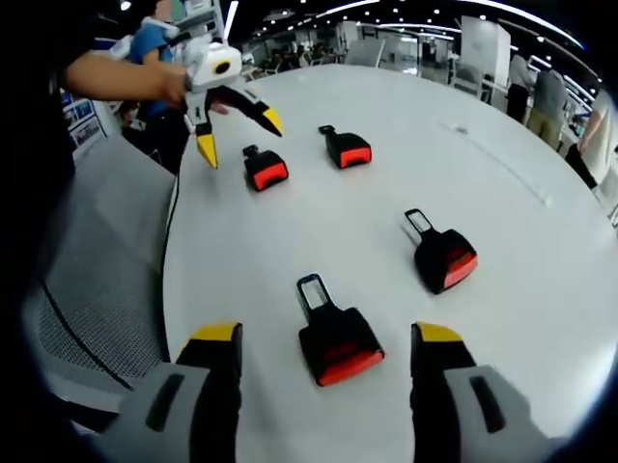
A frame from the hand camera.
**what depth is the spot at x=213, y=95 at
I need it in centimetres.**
22.8

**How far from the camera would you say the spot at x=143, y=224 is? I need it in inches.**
8.9

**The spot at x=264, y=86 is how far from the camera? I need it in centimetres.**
85.9

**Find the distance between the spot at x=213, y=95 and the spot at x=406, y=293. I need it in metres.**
0.362

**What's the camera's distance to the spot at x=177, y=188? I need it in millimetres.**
321

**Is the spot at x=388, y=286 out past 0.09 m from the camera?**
Yes

